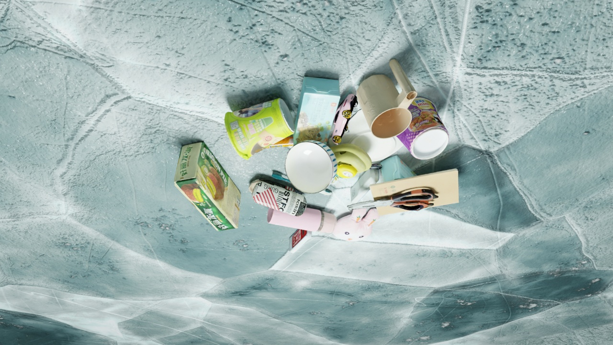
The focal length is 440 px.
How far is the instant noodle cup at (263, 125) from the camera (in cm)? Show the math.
Edge pixels: (229, 140), (289, 110)
Real size across the line of sight ≈ 14.2 cm
Size in the image = sqrt((289 - 229)^2 + (140 - 110)^2) = 67 px
Distance = focal length * real size / size in the image = 440 * 14.2 / 67 = 93.3 cm
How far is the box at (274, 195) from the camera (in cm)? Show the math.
Edge pixels: (249, 188), (306, 206)
Real size across the line of sight ≈ 16.2 cm
Size in the image = sqrt((306 - 249)^2 + (206 - 188)^2) = 60 px
Distance = focal length * real size / size in the image = 440 * 16.2 / 60 = 118.8 cm
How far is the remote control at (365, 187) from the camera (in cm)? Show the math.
Edge pixels: (379, 170), (350, 202)
Real size across the line of sight ≈ 11.3 cm
Size in the image = sqrt((379 - 350)^2 + (202 - 170)^2) = 43 px
Distance = focal length * real size / size in the image = 440 * 11.3 / 43 = 115.6 cm
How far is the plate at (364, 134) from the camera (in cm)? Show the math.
Edge pixels: (350, 119), (394, 153)
Real size across the line of sight ≈ 13.2 cm
Size in the image = sqrt((394 - 350)^2 + (153 - 119)^2) = 56 px
Distance = focal length * real size / size in the image = 440 * 13.2 / 56 = 103.7 cm
